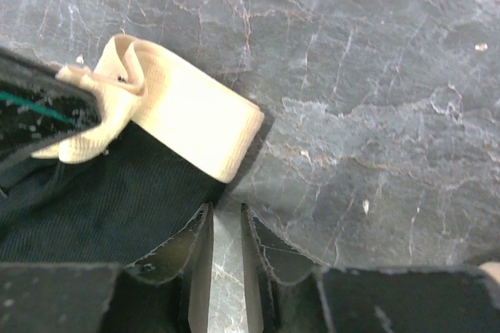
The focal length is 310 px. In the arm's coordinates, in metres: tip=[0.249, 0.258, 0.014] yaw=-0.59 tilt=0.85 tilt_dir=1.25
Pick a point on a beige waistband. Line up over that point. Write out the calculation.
Beige waistband: at (192, 113)
Going straight down, the gripper lands at: (231, 207)
Offset right in the picture ≈ -0.013 m
Offset up in the picture ≈ 0.044 m
Picture right, in the arm's axes = (cos(yaw), sin(yaw)) = (cos(-0.59), sin(-0.59)) = (0.831, -0.556)
Picture up, in the arm's axes = (-sin(yaw), cos(yaw)) = (0.556, 0.831)
Move = offset right * picture right + offset up * picture up = -0.013 * (0.831, -0.556) + 0.044 * (0.556, 0.831) = (0.014, 0.044) m
Target = tip + move = (0.249, 0.258) + (0.014, 0.044) = (0.263, 0.302) m
Distance to move = sqrt(0.014^2 + 0.044^2) = 0.046 m
Lined up to begin with (within 0.02 m)? 0.046 >= 0.02, so no
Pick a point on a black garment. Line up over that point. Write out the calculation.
Black garment: at (95, 211)
Going straight down, the gripper lands at: (231, 207)
Offset right in the picture ≈ -0.075 m
Offset up in the picture ≈ -0.005 m
Picture right, in the arm's axes = (cos(yaw), sin(yaw)) = (cos(-0.59), sin(-0.59)) = (0.831, -0.556)
Picture up, in the arm's axes = (-sin(yaw), cos(yaw)) = (0.556, 0.831)
Move = offset right * picture right + offset up * picture up = -0.075 * (0.831, -0.556) + (-0.005) * (0.556, 0.831) = (-0.065, 0.038) m
Target = tip + move = (0.249, 0.258) + (-0.065, 0.038) = (0.184, 0.296) m
Distance to move = sqrt((-0.065)^2 + 0.038^2) = 0.075 m
Lined up to begin with (within 0.02 m)? 0.075 >= 0.02, so no
